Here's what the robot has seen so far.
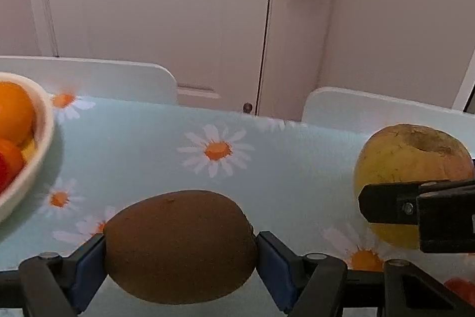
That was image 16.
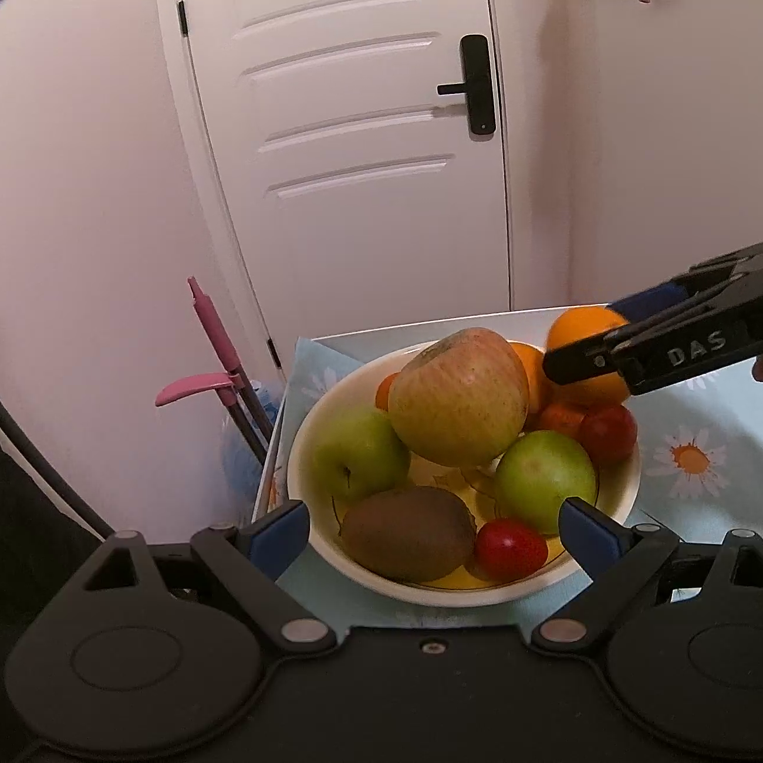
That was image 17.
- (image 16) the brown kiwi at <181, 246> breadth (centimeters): 5.5
